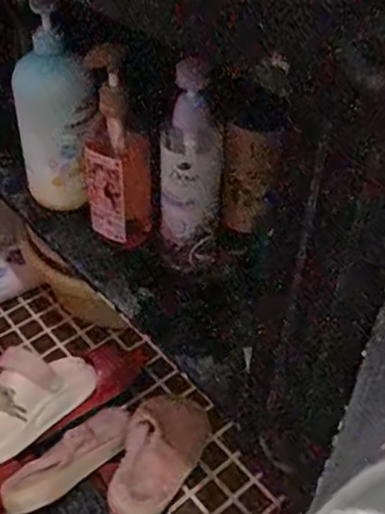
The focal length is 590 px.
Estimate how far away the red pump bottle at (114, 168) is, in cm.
65.6
